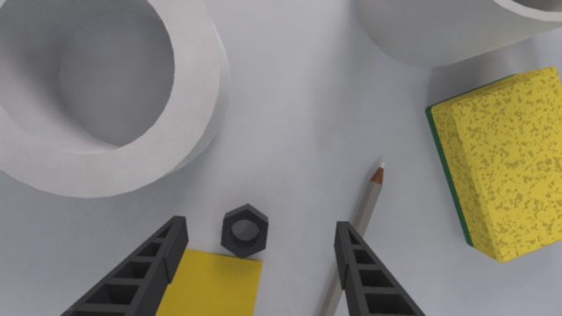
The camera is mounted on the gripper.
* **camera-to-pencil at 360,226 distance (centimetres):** 19
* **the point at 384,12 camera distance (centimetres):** 16
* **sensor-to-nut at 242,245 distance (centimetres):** 19
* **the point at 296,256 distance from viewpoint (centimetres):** 20
